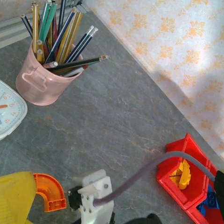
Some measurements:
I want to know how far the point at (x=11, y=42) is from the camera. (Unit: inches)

16.3 in

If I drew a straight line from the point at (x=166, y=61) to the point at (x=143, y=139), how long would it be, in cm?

32.6 cm

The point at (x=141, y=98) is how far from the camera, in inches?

24.5 in

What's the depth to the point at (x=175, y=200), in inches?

19.0 in

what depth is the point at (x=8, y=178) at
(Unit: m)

0.087 m

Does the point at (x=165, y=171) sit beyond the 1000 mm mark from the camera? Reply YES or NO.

NO

